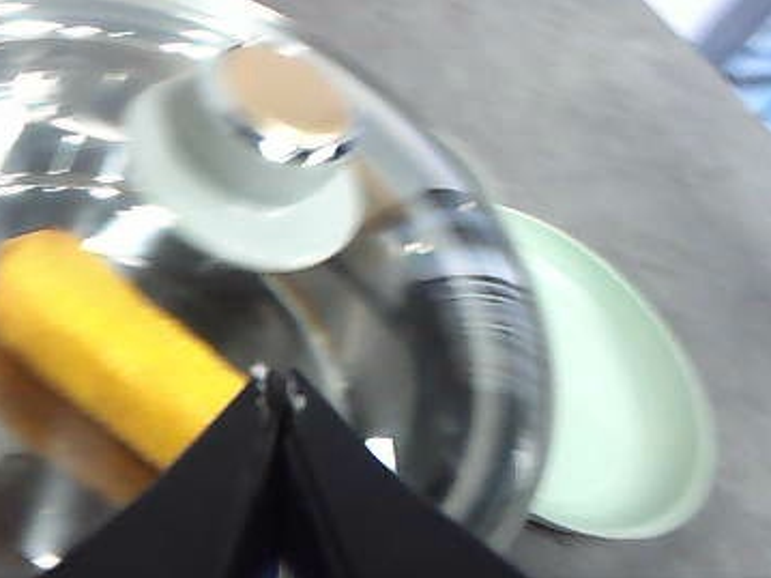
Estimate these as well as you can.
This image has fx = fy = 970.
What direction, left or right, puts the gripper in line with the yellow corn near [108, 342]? left
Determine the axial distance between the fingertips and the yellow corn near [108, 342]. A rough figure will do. 0.14 meters
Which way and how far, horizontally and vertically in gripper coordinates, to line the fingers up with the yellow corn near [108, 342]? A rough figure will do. left by 0.05 meters, down by 0.06 meters
